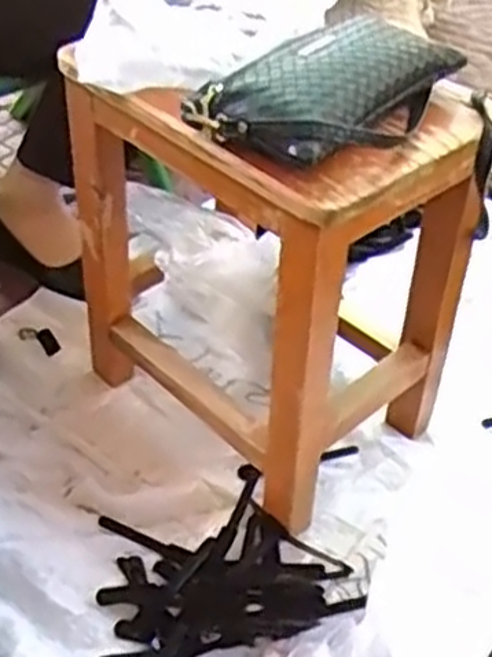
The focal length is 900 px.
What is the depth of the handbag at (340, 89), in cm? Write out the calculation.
Edge pixels: (210, 138), (463, 54)
Physical span ≈ 20.3 cm
Apparent span = √((463 - 210)² + (138 - 54)²) = 267 px
Distance = focal length · physical span / apparent span = 900 · 20.3 / 267 = 68.4 cm
